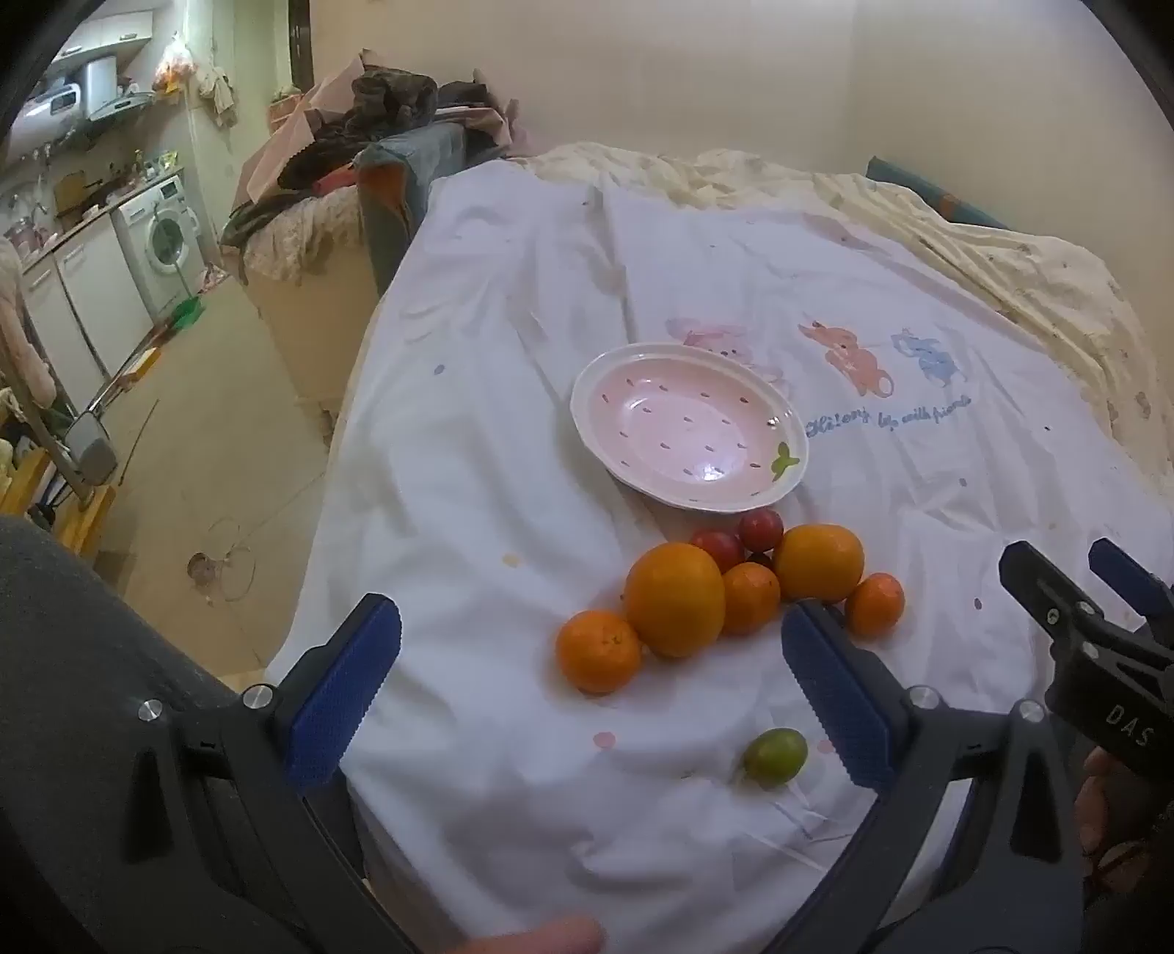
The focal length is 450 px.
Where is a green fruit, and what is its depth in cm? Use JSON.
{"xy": [776, 756], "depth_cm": 17.6}
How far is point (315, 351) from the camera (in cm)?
81.3
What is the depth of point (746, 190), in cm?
95.0
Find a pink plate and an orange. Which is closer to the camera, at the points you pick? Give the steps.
Pink plate: pixel (687, 425), depth: about 38.5 cm
Orange: pixel (674, 594), depth: about 22.2 cm
Comparison: 22.2 < 38.5
Closer to the camera: orange
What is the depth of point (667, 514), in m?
0.31
